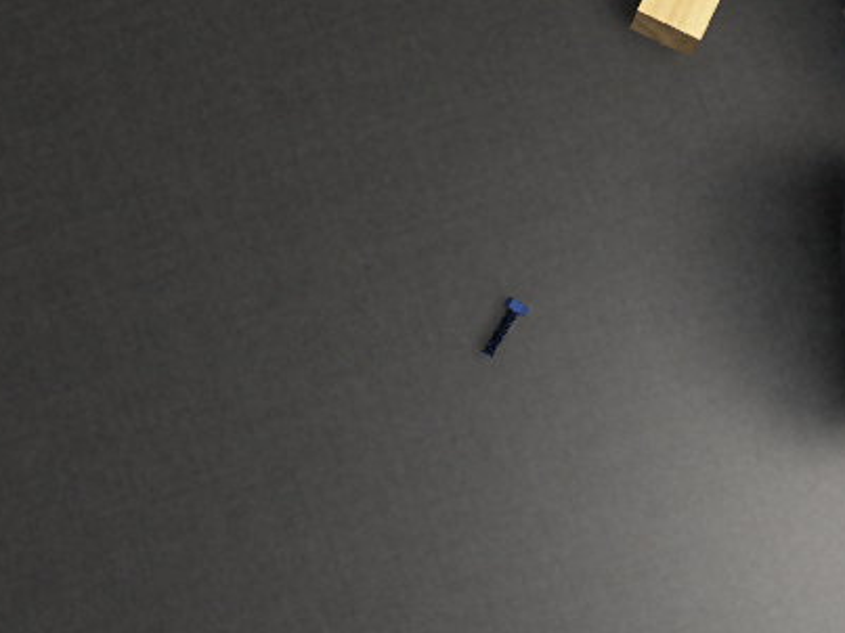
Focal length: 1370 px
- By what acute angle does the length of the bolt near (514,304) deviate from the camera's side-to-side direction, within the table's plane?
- 59°.
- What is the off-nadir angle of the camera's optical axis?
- 4°.
